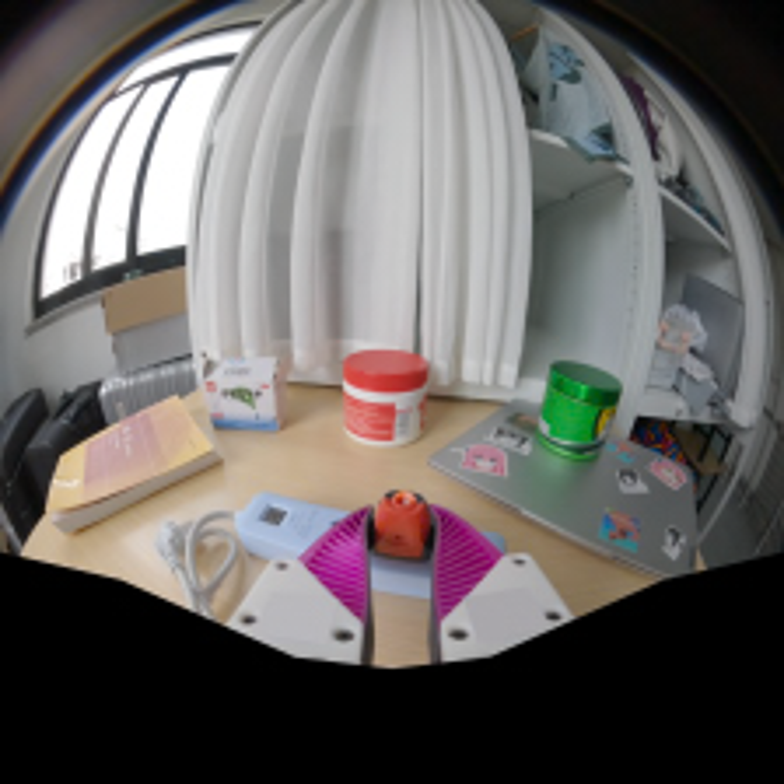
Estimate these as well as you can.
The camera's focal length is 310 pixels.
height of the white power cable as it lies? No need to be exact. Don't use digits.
thirty-three millimetres
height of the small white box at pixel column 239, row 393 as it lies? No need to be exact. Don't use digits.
eighty-one millimetres
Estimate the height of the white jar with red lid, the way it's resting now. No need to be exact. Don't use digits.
eighty-nine millimetres
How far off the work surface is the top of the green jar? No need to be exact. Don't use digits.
one hundred one millimetres
